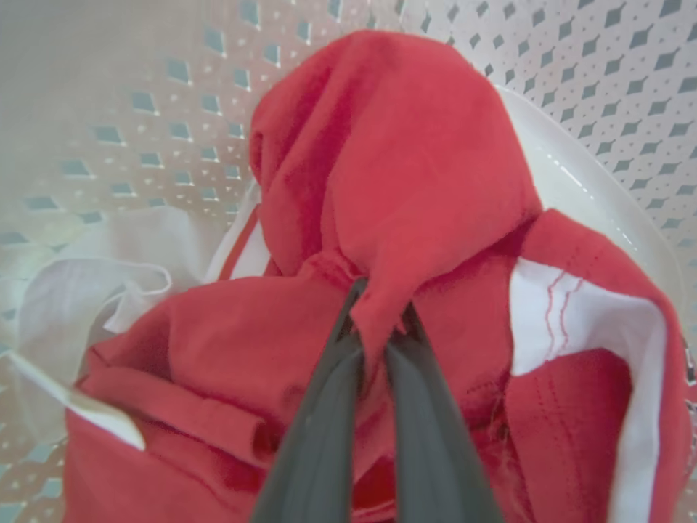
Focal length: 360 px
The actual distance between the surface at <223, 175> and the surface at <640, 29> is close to 0.17 metres.
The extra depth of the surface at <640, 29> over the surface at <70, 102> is 0.02 metres.
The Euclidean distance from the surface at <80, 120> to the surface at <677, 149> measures 0.21 metres.
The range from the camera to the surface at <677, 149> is 0.13 metres.
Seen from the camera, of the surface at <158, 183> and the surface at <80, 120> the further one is the surface at <158, 183>.
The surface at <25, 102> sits 0.09 metres from the camera.
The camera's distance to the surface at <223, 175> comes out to 0.16 metres.
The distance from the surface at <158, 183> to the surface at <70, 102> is 0.04 metres.
